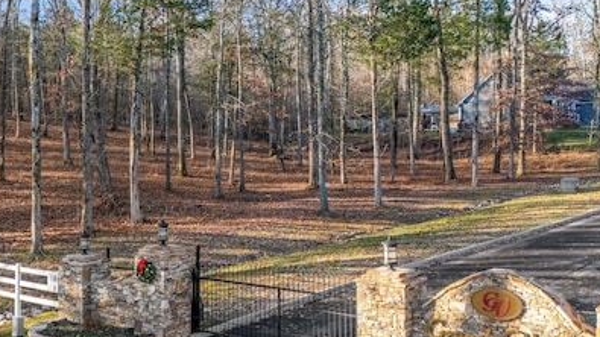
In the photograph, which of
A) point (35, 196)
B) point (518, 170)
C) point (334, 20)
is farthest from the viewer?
point (518, 170)

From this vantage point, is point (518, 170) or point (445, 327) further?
point (518, 170)

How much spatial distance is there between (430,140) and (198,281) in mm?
44365

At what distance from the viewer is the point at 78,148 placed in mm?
36268

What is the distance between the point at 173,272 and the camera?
9548mm

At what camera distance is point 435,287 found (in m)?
12.3

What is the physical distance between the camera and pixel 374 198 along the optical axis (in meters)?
27.8

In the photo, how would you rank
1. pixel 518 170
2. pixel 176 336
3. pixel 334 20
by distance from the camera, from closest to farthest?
pixel 176 336 < pixel 334 20 < pixel 518 170

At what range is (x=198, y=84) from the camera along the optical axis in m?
40.3

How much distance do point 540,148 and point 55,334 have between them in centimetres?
4241

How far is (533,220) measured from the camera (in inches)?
796

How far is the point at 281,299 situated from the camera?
11560mm

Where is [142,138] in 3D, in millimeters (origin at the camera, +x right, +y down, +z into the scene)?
(-12439, -2331, 45637)

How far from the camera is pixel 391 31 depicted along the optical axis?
27.7m

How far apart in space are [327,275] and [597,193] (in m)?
18.0

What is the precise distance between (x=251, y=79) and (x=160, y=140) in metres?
16.4

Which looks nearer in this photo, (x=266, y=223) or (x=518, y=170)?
(x=266, y=223)

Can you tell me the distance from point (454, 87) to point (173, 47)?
48229 mm

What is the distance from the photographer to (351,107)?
47.7 meters

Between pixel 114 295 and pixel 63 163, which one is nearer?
pixel 114 295

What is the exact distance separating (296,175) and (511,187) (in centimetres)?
1192

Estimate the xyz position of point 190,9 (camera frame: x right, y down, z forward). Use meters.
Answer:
(-4.06, -5.87, 21.59)

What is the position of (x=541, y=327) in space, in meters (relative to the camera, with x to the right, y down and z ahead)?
(2.57, 1.70, 6.63)
